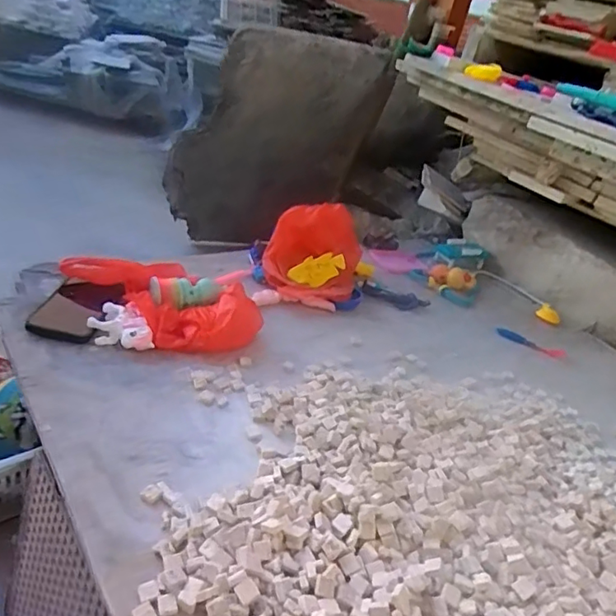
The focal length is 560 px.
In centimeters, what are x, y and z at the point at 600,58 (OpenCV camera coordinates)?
(49.9, -42.6, 96.4)

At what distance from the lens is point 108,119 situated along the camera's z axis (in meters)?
2.501

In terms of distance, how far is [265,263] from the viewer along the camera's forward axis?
3.176 feet

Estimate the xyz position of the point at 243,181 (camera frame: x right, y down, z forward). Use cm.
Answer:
(-19.4, -37.9, 168.8)

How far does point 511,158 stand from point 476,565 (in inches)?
34.79

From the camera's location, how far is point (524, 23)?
3.426 ft

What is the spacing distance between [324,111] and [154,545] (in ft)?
3.913

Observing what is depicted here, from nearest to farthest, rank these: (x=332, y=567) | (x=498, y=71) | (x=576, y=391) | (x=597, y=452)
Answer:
1. (x=332, y=567)
2. (x=597, y=452)
3. (x=576, y=391)
4. (x=498, y=71)

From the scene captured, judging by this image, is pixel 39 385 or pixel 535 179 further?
pixel 535 179

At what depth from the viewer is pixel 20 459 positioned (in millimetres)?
967

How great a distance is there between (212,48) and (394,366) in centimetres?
200.5

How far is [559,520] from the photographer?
584 millimetres

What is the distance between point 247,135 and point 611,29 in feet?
2.843

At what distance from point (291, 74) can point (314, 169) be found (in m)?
0.388

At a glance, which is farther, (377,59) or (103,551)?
(377,59)

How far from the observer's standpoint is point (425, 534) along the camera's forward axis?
0.539 meters

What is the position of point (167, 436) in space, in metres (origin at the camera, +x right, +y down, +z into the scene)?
(-0.155, 0.142, 0.623)

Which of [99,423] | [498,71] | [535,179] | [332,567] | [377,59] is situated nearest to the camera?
[332,567]

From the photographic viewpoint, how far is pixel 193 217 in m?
1.829

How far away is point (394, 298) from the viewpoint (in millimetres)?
1025

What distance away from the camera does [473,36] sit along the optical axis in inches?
43.34

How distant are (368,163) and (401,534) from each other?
47.68 inches

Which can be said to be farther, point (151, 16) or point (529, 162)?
point (151, 16)
